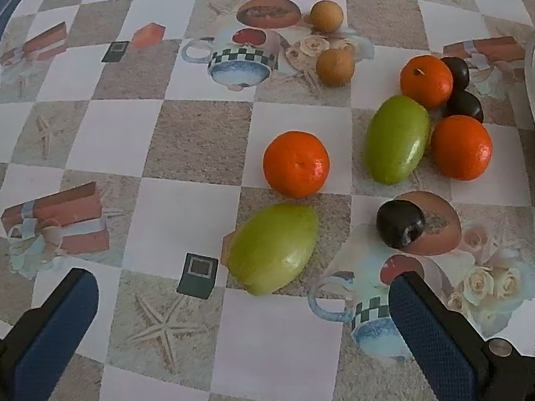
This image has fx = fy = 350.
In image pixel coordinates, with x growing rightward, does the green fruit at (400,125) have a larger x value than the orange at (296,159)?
Yes.
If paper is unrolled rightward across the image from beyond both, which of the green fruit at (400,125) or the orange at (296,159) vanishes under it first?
The orange.
